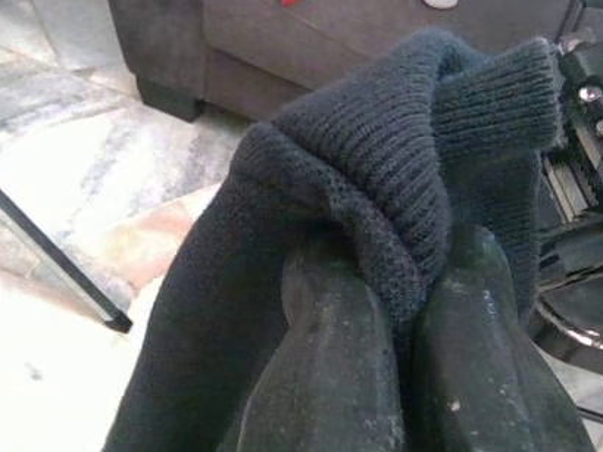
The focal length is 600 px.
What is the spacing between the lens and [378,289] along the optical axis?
71 millimetres

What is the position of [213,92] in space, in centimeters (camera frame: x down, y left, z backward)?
(-23.6, 15.3, -106.4)

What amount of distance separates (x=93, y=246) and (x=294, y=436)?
37.36 inches

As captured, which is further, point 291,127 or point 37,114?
point 37,114

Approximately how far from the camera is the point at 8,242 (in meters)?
0.919

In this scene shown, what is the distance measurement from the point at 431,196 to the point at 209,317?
0.051 metres

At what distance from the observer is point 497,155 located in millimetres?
89

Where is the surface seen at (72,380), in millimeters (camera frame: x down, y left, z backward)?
(208, 305, -813)

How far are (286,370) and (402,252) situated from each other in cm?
2.2

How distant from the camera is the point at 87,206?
0.990 m

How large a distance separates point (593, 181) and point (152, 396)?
0.108m

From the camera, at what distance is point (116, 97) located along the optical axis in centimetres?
116.5

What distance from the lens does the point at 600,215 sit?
0.440 feet

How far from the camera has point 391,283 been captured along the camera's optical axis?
2.81 inches

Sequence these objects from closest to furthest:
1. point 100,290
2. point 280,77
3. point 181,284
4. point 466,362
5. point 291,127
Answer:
1. point 466,362
2. point 291,127
3. point 181,284
4. point 100,290
5. point 280,77

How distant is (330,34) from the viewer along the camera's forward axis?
877mm

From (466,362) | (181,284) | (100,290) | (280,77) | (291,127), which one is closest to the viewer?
(466,362)

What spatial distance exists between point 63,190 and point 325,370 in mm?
1024

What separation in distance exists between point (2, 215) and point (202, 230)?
2.390ft

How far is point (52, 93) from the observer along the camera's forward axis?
113.9 centimetres

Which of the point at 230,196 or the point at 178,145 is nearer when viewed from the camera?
the point at 230,196

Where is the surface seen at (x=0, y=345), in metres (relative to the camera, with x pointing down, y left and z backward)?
(0.161, 0.404, -0.824)

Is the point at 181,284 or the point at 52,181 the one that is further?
the point at 52,181
